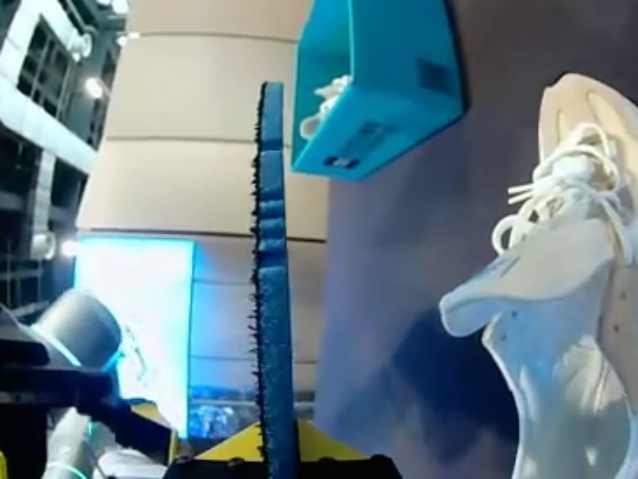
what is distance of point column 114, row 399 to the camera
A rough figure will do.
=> 0.2 meters.
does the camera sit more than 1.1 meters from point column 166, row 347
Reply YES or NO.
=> YES.
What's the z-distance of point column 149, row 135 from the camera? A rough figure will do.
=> 2.1 meters.
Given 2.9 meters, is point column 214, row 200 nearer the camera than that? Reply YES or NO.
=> YES.
